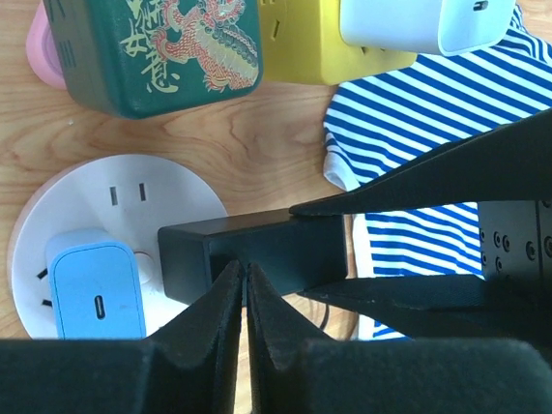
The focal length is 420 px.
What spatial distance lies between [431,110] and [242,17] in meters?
0.212

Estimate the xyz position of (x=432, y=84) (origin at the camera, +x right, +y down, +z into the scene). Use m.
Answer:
(0.107, -0.084, 0.298)

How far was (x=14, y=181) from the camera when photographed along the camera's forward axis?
0.569 ft

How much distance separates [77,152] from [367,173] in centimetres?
18.5

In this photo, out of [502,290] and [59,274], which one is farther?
[502,290]

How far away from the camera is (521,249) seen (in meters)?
0.147

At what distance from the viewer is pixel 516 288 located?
15.3 centimetres

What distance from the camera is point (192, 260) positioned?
158 mm

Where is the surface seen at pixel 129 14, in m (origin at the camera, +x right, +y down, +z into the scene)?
(-0.041, -0.053, 0.112)

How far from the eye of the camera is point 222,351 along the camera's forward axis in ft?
0.293

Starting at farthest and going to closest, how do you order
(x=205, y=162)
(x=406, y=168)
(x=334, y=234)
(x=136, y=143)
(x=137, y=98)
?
1. (x=205, y=162)
2. (x=136, y=143)
3. (x=334, y=234)
4. (x=406, y=168)
5. (x=137, y=98)

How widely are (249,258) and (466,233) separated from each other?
24.9 centimetres

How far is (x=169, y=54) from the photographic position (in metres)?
0.123

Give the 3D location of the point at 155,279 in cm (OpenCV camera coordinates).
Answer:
(-5.4, 3.2, 18.2)

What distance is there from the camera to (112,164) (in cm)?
17.0

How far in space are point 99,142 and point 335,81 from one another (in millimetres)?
113

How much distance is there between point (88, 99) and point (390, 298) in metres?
0.126

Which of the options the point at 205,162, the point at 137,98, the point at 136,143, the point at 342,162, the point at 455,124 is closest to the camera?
the point at 137,98

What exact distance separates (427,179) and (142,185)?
114 millimetres

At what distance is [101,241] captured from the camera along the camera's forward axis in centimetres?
13.1

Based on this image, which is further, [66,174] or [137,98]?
[66,174]

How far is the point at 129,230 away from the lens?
6.92 inches

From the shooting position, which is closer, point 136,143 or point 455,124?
point 136,143
